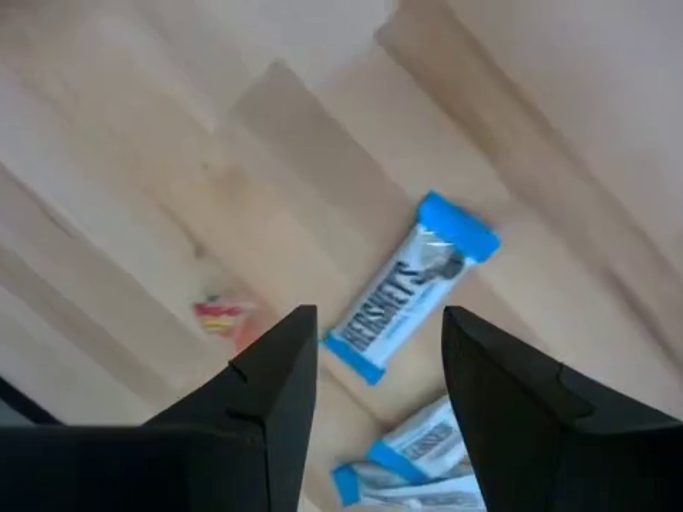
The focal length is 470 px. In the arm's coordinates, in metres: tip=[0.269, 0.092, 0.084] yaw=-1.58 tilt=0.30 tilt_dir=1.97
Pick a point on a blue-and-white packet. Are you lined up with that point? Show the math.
Blue-and-white packet: at (453, 242)
Spot straight below the gripper: (433, 204)
Error right in the image ≈ 0.009 m
Error up in the image ≈ -0.015 m
Image right, in the arm's axes = (cos(yaw), sin(yaw)) = (cos(-1.58), sin(-1.58)) = (-0.009, -1.000)
Image up, in the arm's axes = (-sin(yaw), cos(yaw)) = (1.000, -0.009)
Move = error right · image right + error up · image up = 0.009 · (-0.009, -1.000) + (-0.015) · (1.000, -0.009) = (-0.015, -0.009) m
New position = tip + move = (0.269, 0.092) + (-0.015, -0.009) = (0.254, 0.083) m
Distance to move = √((-0.015)² + (-0.009)²) = 0.017 m
Lined up (within 0.02 m)? 0.017 < 0.02, so yes
